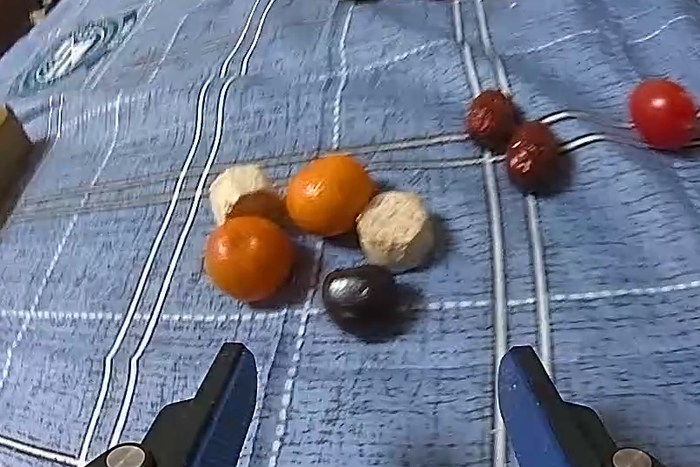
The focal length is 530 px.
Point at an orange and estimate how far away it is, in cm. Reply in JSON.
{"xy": [326, 198], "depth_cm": 19.9}
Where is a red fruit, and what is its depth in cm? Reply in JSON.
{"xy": [659, 103], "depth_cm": 19.3}
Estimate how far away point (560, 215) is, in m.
0.197
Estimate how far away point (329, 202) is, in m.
0.199
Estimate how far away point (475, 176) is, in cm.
22.0
